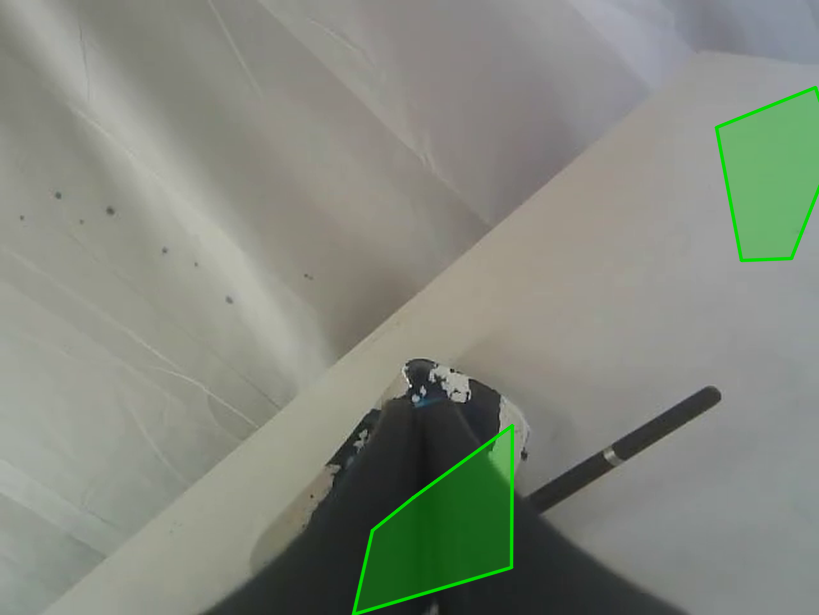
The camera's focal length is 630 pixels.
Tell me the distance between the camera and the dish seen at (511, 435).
41 cm
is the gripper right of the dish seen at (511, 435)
no
